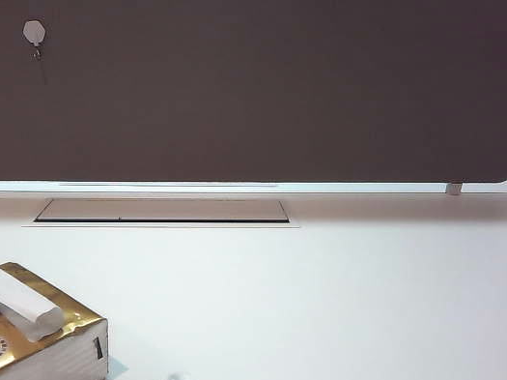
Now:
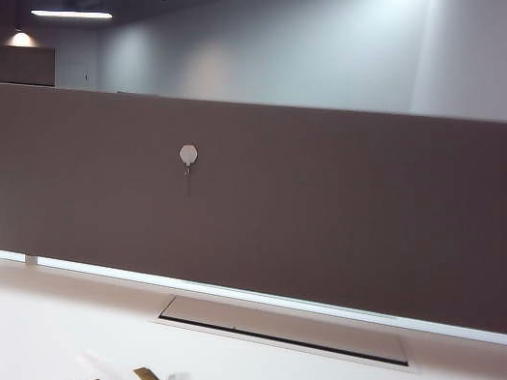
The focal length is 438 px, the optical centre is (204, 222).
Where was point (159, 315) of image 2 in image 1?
[35, 219]
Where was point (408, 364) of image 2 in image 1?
[288, 221]
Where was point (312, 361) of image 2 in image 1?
[199, 233]
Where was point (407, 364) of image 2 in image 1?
[288, 221]
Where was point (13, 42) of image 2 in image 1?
out of view
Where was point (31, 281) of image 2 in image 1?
out of view
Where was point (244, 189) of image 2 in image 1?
[107, 67]
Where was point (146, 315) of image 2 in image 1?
[19, 221]
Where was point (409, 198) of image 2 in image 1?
[277, 59]
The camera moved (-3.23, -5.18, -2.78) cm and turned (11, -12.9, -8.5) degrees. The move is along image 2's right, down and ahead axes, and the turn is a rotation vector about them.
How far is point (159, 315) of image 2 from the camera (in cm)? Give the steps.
In image 1: (35, 219)
Lens distortion: small
With the camera's turn undone = (35, 219) rotated by (-11, 12.9, 8.5) degrees = (136, 285)
Parallax in y = 285 − 315 = -30 px
Pixels from centre = 285 − 222 = 63 px
Depth = (focal length × move down − pixels from centre × move ahead) ÷ parallax = (438 × (-5.18) − 63 × (-2.78)) ÷ (-30) = (-2268.84 − (-175.14)) ÷ (-30) = -2093.7 ÷ (-30) = 69.8 cm
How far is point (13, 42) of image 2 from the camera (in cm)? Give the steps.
In image 1: out of view, so can't triangulate
Estimated depth ≈ 482.9 cm
